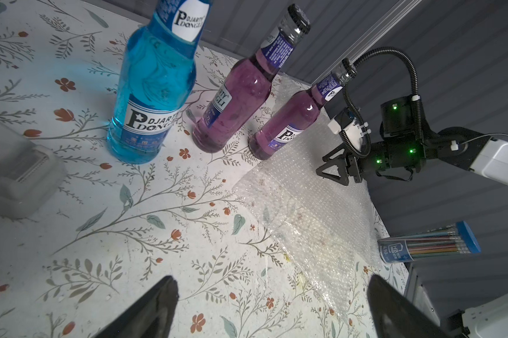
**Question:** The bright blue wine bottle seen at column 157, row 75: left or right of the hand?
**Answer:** The bright blue wine bottle seen at column 157, row 75? left.

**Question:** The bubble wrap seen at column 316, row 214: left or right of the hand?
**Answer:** The bubble wrap seen at column 316, row 214? right.

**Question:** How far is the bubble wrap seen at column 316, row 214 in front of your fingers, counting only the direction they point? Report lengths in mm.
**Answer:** It's 288 millimetres.

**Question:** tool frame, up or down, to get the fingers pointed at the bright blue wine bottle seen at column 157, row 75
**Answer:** It's up in the gripper's frame.

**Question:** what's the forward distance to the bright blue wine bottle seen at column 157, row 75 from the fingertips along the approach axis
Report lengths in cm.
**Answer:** It's 10.6 centimetres.

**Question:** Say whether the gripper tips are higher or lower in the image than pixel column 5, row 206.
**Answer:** The gripper tips are lower in the image.

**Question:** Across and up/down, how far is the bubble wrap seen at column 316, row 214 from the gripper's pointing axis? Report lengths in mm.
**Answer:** The gripper should go 102 millimetres to the right and 184 millimetres down.

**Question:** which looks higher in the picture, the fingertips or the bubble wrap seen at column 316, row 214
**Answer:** The bubble wrap seen at column 316, row 214 is higher in the picture.

